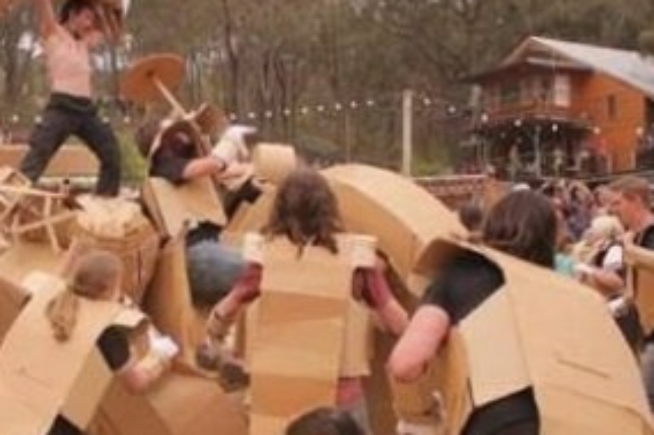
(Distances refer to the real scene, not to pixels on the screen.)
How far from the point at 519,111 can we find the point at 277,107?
7.70 meters

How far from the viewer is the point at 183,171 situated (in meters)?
6.80

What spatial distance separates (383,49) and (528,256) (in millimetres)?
38251

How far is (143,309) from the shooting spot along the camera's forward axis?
659 cm

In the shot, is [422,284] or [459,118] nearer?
[422,284]

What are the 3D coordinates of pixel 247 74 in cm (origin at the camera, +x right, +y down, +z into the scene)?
(-277, -494, 4246)

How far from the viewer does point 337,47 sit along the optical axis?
41264 millimetres

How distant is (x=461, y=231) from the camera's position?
6215 millimetres

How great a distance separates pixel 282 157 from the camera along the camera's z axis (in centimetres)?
731

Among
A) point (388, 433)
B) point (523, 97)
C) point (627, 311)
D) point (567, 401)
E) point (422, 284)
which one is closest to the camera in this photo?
point (567, 401)

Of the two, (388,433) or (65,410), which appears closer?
(65,410)

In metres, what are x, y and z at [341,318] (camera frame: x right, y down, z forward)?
(0.06, 0.43, 5.16)

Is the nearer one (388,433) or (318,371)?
(318,371)

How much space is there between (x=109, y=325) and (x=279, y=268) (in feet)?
2.52

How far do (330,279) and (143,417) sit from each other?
4.30 ft

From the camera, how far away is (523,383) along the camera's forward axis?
3555mm

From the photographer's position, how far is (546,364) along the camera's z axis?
3.59 metres

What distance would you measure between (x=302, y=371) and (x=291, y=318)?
23 cm

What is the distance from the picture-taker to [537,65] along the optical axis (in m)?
39.5

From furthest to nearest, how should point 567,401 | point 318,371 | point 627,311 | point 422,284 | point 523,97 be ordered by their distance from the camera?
point 523,97, point 627,311, point 318,371, point 422,284, point 567,401

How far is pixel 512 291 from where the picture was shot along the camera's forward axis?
3666mm

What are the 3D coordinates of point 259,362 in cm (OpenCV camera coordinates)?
(-29, 62, 518)

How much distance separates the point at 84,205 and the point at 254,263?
1556 mm
